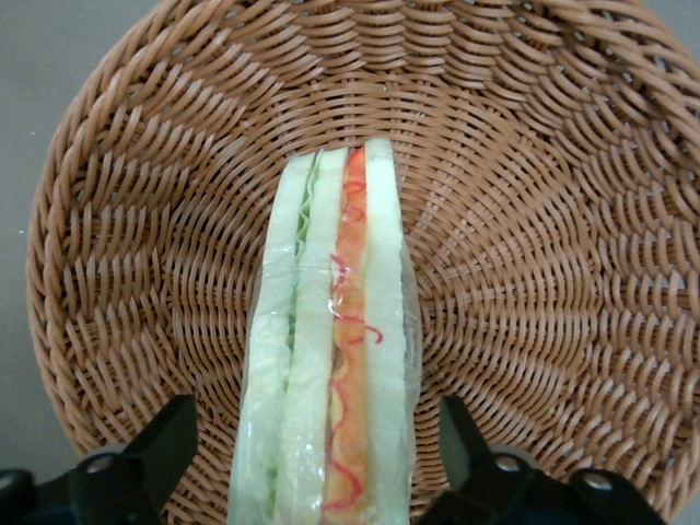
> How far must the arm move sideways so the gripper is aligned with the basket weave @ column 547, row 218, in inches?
Maybe 4.0 inches to the right.
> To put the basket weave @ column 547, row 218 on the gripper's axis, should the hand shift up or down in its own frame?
It's up in the gripper's frame.
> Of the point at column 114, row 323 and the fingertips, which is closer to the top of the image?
The point at column 114, row 323 is closer to the top edge than the fingertips.
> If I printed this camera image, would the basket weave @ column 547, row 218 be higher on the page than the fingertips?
Yes.
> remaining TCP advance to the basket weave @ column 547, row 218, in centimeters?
4.3 centimeters or so.
